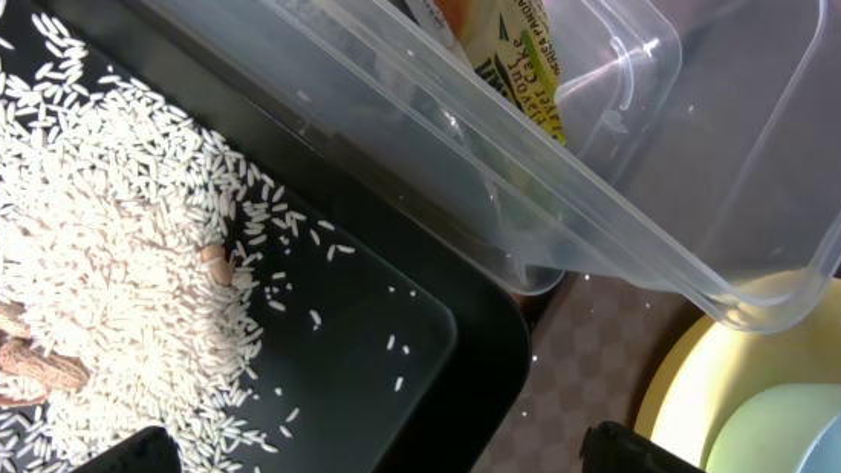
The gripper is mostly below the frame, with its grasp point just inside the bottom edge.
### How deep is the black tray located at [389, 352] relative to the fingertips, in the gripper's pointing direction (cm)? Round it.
Measured along the approach axis, the fingertips are short of the black tray located at [389, 352] by 10 centimeters.

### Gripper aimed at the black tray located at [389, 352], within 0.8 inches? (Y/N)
N

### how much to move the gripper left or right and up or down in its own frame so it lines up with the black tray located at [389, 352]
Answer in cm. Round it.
In the gripper's own frame, pointing the fingers straight at the black tray located at [389, 352] calls for a shift of 1 centimeter right and 4 centimeters down.

